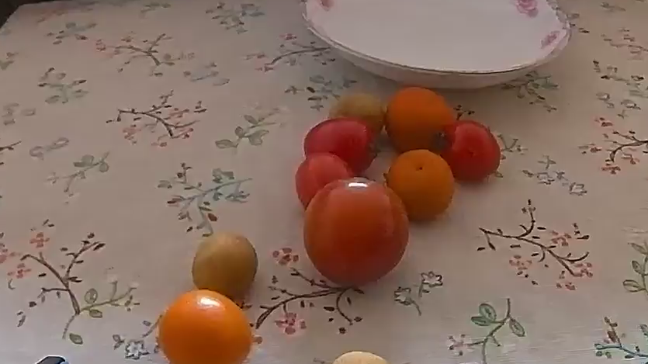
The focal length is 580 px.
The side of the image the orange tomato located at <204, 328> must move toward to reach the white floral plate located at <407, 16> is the right.
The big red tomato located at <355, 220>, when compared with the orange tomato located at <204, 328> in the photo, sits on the right.
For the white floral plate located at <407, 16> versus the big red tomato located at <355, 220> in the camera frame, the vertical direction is up.
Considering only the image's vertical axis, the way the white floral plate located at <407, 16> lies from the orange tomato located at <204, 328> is up.
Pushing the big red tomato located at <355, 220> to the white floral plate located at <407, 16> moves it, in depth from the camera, farther
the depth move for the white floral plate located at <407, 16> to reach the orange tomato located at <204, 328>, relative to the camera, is closer
